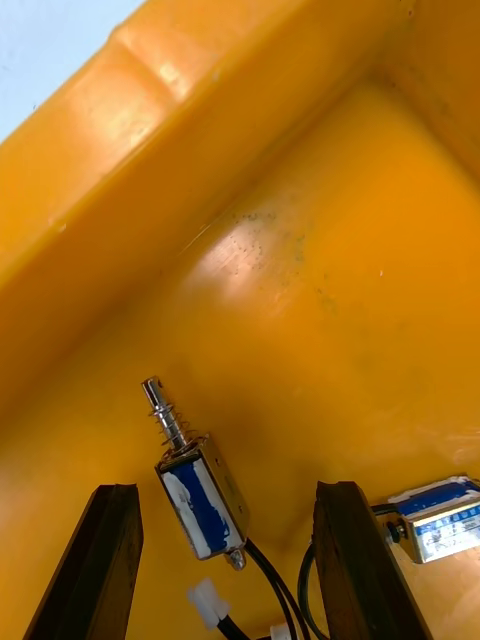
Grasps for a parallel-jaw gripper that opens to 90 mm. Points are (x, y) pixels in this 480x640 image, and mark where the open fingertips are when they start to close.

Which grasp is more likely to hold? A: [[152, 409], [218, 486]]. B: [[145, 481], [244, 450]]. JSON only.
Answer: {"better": "B", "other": "too_narrow"}

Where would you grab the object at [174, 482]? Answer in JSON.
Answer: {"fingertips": [[130, 483], [244, 426]]}

